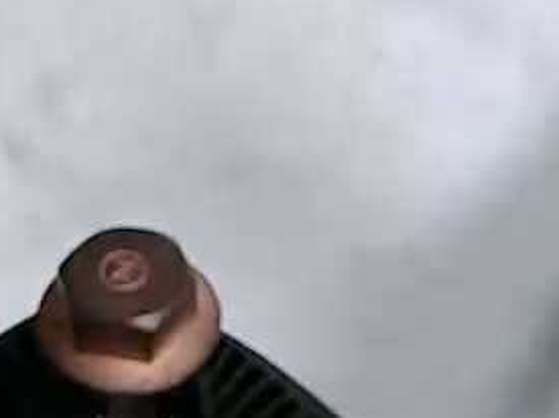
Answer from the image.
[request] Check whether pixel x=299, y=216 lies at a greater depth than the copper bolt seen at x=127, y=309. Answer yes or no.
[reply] Yes
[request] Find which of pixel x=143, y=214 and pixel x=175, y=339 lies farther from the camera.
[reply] pixel x=143, y=214
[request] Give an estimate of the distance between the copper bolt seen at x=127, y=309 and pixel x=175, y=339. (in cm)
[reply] 0.8
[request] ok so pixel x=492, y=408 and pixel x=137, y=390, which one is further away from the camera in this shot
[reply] pixel x=492, y=408
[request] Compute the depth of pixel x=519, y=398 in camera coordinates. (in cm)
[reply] 24.4
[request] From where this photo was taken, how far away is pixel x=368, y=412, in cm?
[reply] 23.9
